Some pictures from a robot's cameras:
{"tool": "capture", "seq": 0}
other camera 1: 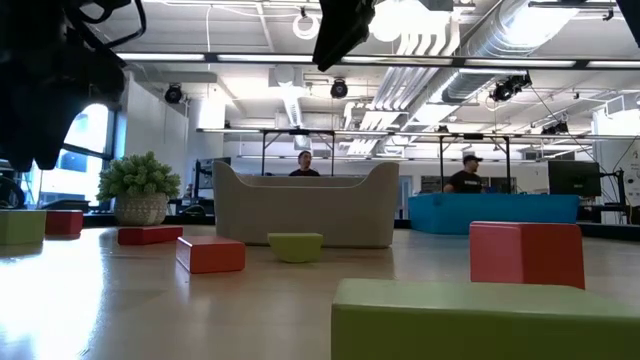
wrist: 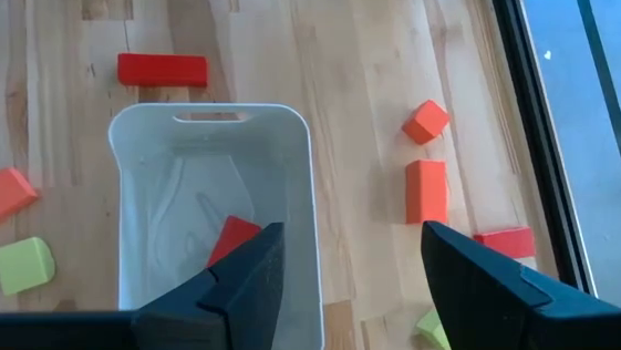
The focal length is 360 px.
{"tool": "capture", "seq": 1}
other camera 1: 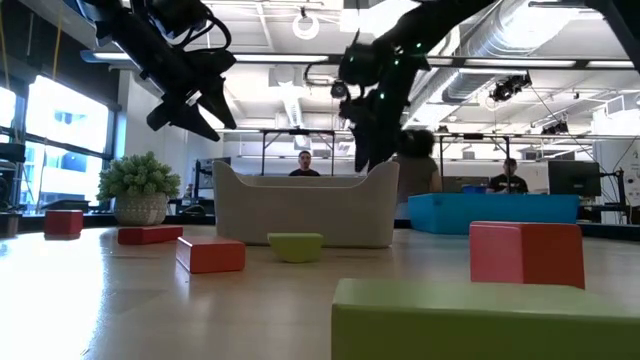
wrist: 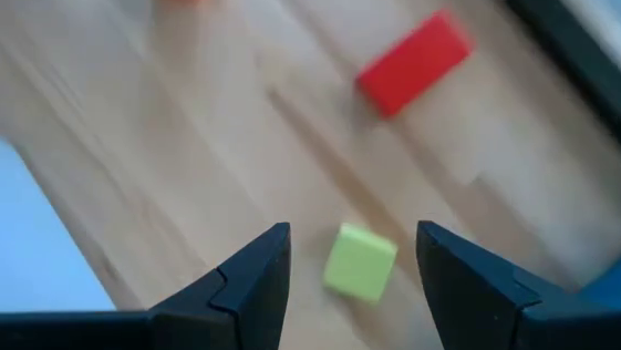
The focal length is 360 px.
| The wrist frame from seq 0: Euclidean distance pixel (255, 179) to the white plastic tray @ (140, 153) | 0.098 m |
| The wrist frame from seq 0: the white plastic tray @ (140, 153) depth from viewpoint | 0.293 m |
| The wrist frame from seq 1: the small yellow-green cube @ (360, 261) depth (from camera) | 0.183 m |
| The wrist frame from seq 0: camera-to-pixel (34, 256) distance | 0.278 m |
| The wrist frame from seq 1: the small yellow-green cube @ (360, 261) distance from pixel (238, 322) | 0.128 m |
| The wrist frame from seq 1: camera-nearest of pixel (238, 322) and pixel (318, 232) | pixel (238, 322) |
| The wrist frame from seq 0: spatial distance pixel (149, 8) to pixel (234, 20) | 0.079 m |
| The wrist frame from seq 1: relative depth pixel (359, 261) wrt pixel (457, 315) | 0.105 m |
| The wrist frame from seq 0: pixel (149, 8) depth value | 0.347 m |
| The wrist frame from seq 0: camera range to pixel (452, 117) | 0.391 m |
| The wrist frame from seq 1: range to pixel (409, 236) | 0.208 m |
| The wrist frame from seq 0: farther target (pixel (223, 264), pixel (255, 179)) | pixel (255, 179) |
